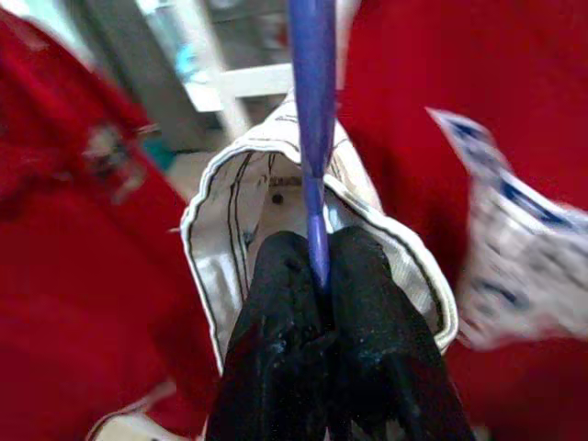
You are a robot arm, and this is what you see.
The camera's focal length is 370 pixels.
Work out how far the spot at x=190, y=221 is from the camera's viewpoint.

126 millimetres

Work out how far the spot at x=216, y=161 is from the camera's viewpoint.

112 millimetres

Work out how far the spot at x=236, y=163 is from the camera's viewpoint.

123 millimetres

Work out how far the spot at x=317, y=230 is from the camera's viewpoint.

81 millimetres

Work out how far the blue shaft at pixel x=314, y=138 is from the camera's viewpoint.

74 millimetres

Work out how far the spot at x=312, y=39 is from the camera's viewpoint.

65 millimetres

